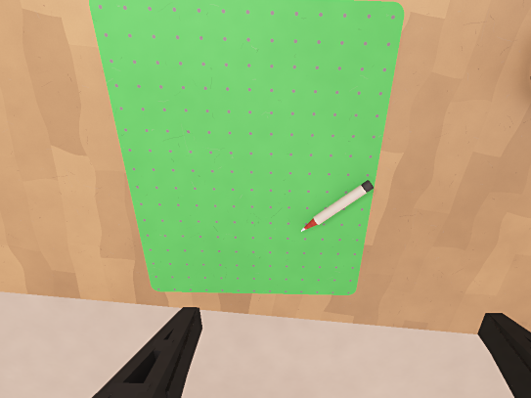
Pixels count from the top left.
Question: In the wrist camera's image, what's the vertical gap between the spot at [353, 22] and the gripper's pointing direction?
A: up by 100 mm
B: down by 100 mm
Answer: A

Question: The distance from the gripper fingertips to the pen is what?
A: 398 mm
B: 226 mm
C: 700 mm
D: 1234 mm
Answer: B

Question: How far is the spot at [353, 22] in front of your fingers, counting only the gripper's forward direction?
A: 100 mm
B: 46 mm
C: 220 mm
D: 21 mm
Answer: C

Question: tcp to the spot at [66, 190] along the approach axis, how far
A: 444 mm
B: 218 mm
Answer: B

